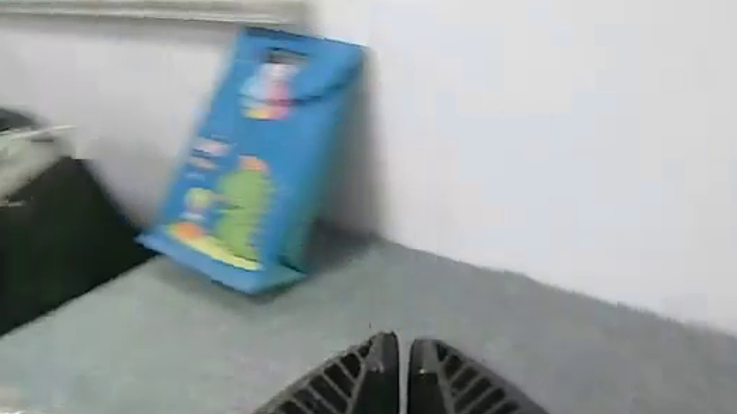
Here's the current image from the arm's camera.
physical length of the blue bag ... 261 mm
